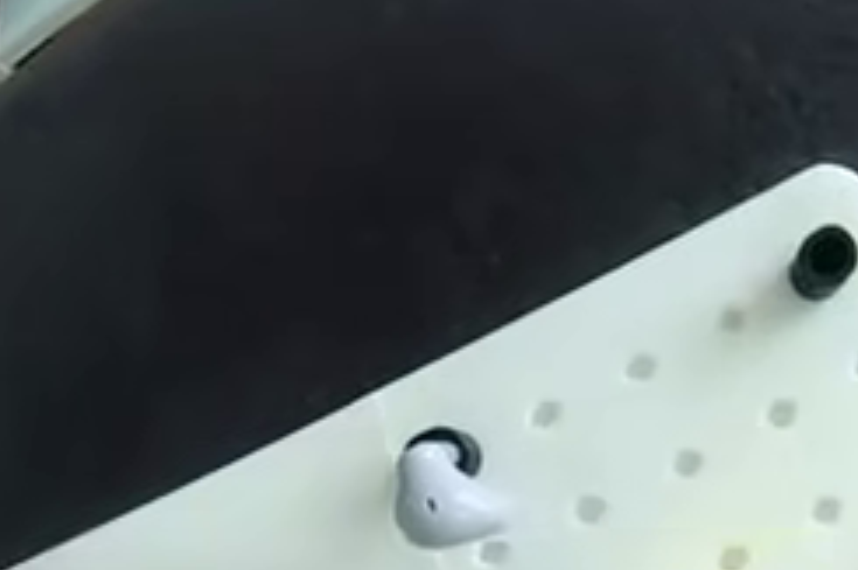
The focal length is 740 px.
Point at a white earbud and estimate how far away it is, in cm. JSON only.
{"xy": [446, 508], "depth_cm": 11.0}
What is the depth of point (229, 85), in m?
0.19
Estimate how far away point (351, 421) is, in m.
0.15
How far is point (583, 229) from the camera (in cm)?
15.4
